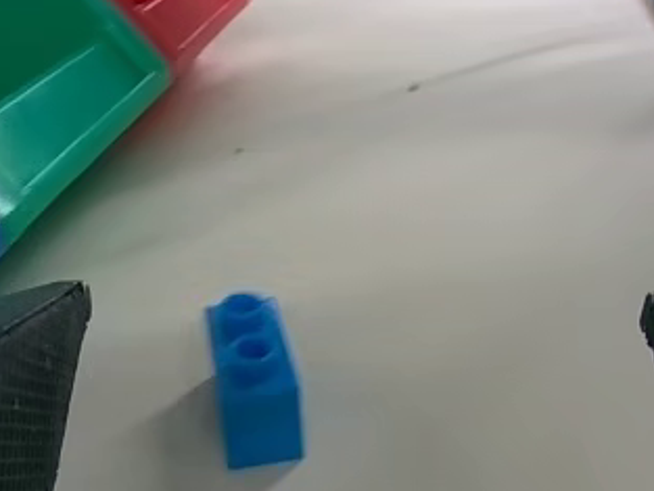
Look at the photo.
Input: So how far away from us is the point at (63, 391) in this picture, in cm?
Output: It's about 9.2 cm away.
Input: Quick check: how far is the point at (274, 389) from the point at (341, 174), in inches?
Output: My estimate is 5.4 in.
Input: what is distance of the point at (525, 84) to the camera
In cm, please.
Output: 35.3 cm or so.
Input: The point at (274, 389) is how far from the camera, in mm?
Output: It's roughly 161 mm from the lens.
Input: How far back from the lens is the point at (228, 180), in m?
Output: Around 0.285 m.
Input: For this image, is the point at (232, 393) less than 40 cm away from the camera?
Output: Yes.
